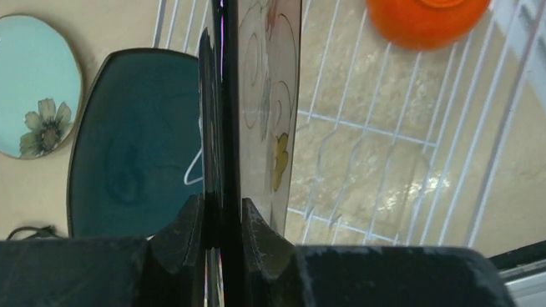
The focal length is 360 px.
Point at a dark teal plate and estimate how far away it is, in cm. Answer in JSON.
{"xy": [137, 140], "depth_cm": 31.5}
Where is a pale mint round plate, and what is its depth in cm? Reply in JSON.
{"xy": [22, 77], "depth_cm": 50.6}
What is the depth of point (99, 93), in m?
0.27
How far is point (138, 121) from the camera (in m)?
0.31
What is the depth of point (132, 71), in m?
0.29
